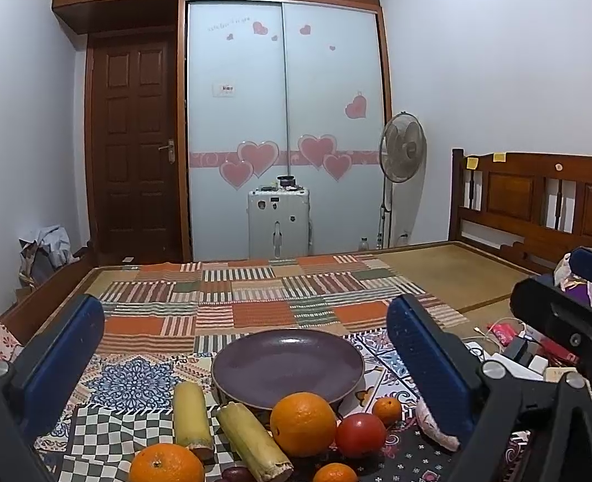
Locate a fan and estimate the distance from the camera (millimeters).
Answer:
(402,147), 1938 millimeters

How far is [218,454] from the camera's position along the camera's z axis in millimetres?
288

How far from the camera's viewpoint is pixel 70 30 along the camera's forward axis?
6.496ft

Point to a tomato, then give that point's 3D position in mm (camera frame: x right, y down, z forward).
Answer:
[360, 435], at (64, 177, 270)

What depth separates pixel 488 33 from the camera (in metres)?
1.295

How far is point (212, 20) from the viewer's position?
1964mm

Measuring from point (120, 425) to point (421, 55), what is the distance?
236.1 centimetres

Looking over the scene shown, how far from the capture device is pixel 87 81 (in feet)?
7.526

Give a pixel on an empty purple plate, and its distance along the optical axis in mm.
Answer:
[288, 366], 444 mm

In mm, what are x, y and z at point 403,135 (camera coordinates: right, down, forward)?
(669, -616, 1932)

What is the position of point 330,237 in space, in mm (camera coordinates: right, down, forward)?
(257, -26, 2503)

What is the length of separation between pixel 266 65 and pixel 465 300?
6.353 ft

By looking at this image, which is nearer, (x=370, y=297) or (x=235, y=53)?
(x=370, y=297)

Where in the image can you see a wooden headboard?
(578, 202)

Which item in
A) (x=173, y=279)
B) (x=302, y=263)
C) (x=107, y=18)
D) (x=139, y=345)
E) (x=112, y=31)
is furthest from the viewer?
(x=112, y=31)

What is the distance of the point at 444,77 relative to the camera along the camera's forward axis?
5.705 feet

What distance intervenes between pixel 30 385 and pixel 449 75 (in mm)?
2144

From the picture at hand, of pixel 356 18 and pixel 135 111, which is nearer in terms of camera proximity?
pixel 356 18

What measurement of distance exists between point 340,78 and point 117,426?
2.462 m

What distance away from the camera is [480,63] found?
4.649 feet

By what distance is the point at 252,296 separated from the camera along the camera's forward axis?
1.166m
